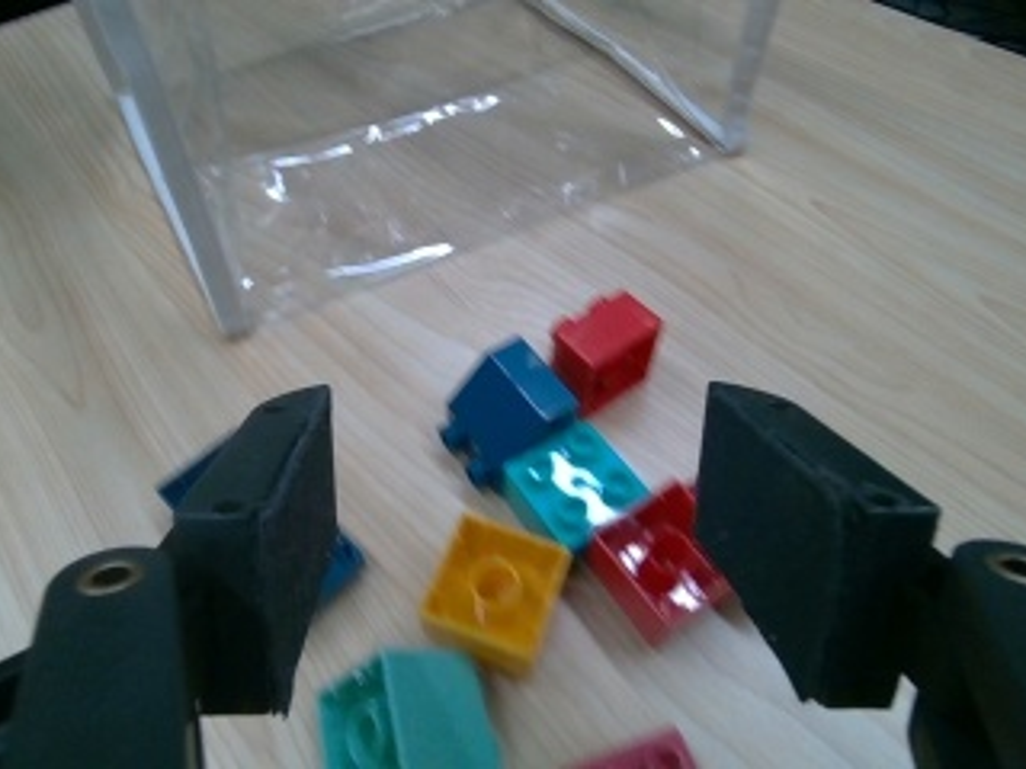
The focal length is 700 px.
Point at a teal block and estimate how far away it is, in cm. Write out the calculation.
Pixel: (575, 488)
Opposite edges: (537, 447), (600, 524)
Size in the image = √((600 - 537)² + (524 - 447)²) = 99 px
Physical size ≈ 2.9 cm
Distance = focal length × physical size / size in the image = 700 × 2.9 / 99 = 20.5 cm
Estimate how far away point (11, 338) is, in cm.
27.2
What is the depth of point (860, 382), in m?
0.243
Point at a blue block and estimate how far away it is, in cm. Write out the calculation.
Pixel: (511, 405)
Opposite edges: (472, 374), (530, 447)
Size in the image = √((530 - 472)² + (447 - 374)²) = 93 px
Physical size ≈ 3.0 cm
Distance = focal length × physical size / size in the image = 700 × 3.0 / 93 = 22.6 cm
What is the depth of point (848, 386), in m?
0.243
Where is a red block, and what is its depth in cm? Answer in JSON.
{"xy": [601, 341], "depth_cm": 22.0}
